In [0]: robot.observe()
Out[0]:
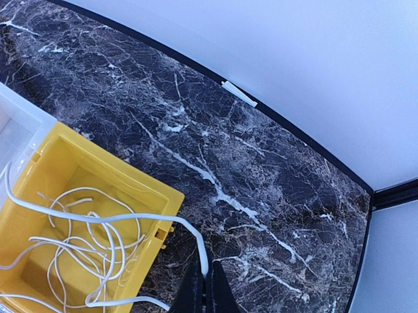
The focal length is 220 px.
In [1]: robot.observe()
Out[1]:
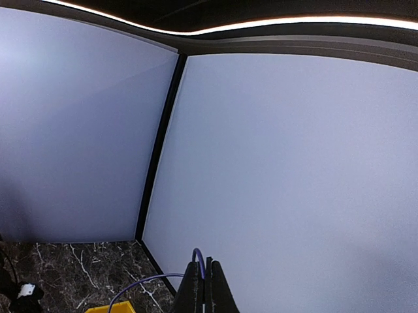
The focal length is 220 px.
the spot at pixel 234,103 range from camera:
68 cm.
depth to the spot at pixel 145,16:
338 cm.
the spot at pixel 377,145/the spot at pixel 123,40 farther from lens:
The spot at pixel 123,40.
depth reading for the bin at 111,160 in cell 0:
16 cm.
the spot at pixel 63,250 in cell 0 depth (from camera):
18 cm.
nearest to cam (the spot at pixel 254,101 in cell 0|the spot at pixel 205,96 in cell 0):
The spot at pixel 205,96 in cell 0.
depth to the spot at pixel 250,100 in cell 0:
34 cm.
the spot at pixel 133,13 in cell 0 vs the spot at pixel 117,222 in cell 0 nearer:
The spot at pixel 117,222 in cell 0.
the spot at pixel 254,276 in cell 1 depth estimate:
55 cm.
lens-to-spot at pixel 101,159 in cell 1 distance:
89 cm.
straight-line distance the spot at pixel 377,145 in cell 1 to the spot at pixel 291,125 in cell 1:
22 cm.
